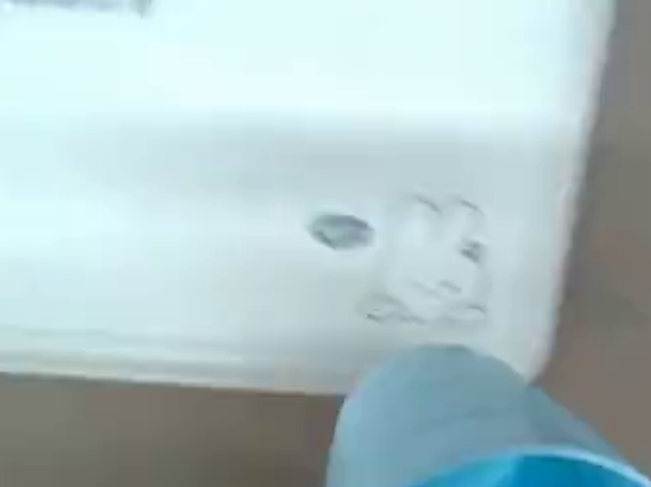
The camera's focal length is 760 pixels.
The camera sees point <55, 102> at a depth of 13.5 inches.
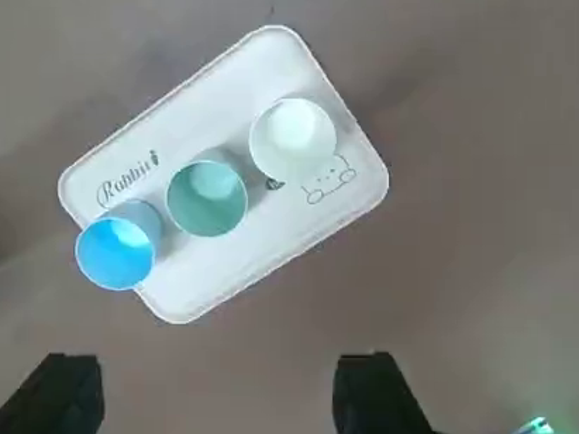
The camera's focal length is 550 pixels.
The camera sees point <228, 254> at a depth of 24.0 inches.
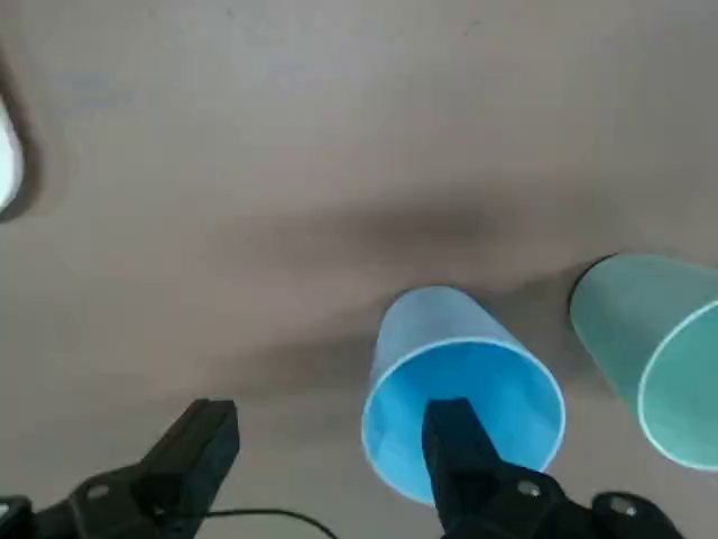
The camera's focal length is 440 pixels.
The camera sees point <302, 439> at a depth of 10.4 inches.
